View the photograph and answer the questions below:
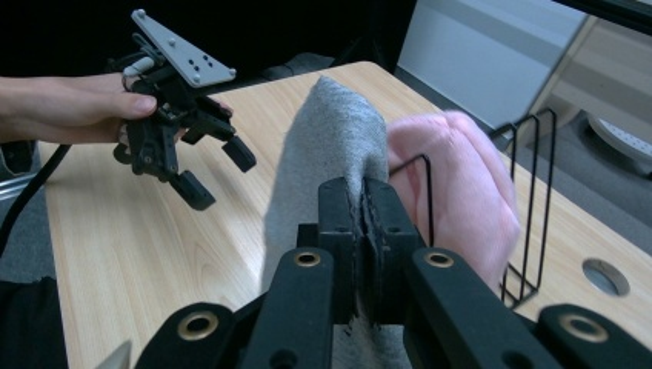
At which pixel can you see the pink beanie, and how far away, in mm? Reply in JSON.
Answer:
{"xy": [462, 185], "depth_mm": 217}

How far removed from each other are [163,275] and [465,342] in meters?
0.34

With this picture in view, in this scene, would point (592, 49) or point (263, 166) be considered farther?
point (592, 49)

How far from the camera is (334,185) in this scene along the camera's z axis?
0.11 m

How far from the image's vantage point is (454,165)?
217mm

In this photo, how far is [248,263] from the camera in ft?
1.16

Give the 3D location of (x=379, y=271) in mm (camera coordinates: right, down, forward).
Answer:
(12, 20, 77)

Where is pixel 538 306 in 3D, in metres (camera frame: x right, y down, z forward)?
(0.226, 0.130, 0.351)

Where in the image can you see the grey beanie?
[326,145]

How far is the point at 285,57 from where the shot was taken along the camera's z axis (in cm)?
170.1

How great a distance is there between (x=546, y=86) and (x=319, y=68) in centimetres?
100.6

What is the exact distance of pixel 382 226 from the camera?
79 millimetres

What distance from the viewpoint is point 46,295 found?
0.34m

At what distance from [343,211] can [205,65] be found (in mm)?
256

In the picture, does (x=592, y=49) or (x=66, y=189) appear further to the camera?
(x=592, y=49)

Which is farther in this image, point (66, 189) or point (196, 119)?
point (66, 189)

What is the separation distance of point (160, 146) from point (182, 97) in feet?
0.16

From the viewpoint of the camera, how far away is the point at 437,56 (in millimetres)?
1616

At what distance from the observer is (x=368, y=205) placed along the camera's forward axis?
9.5 cm
